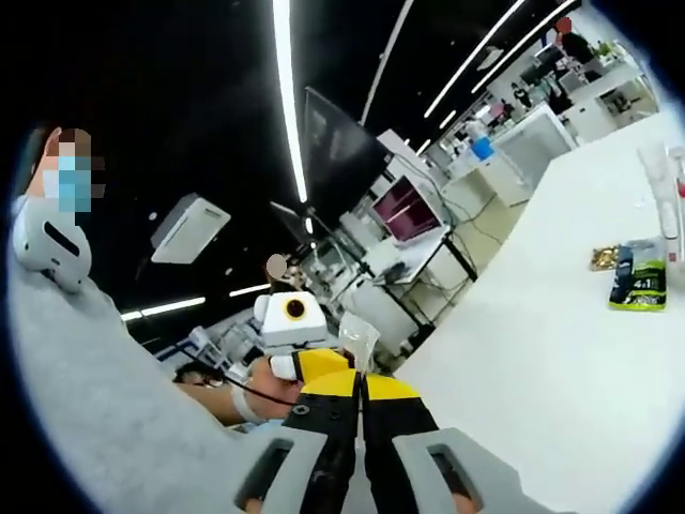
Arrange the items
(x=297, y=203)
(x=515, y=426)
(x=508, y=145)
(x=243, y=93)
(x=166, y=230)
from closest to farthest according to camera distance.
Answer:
1. (x=515, y=426)
2. (x=508, y=145)
3. (x=243, y=93)
4. (x=166, y=230)
5. (x=297, y=203)

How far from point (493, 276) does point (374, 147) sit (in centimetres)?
47.7

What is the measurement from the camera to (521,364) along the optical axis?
259 mm

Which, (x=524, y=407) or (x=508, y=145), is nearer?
(x=524, y=407)

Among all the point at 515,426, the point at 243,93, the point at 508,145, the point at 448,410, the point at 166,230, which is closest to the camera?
the point at 515,426

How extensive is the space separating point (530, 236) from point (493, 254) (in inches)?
70.01

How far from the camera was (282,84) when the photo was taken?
142.5cm

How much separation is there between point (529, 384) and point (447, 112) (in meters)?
5.955

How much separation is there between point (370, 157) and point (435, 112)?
17.610 ft

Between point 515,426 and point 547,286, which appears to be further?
point 547,286

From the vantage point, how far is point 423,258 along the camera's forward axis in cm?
70.1

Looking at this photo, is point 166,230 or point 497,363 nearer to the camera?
point 497,363

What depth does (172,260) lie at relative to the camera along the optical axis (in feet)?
6.934

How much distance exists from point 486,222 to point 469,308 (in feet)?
9.481

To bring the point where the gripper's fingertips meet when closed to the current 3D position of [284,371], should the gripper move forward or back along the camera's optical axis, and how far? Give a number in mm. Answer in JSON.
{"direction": "forward", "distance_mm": 50}

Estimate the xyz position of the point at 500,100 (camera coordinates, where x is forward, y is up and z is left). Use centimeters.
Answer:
(320.1, 372.7, -319.3)

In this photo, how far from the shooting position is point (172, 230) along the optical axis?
1788 mm

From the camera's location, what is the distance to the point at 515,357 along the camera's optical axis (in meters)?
0.282

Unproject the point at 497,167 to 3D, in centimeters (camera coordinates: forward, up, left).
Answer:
(216.9, 121.8, -170.7)

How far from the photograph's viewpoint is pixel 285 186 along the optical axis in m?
3.472

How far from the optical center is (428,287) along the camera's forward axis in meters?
2.274

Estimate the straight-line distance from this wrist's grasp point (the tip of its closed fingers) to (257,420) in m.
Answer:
0.250

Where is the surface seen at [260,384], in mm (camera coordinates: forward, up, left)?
(241, -148, 121)

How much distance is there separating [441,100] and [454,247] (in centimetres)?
521.2

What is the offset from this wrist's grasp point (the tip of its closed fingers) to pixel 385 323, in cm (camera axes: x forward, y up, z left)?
(171.2, -41.1, -23.4)

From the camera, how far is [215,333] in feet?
12.894

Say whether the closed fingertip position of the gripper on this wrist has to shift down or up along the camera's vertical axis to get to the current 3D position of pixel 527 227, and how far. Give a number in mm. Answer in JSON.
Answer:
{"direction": "up", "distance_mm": 178}
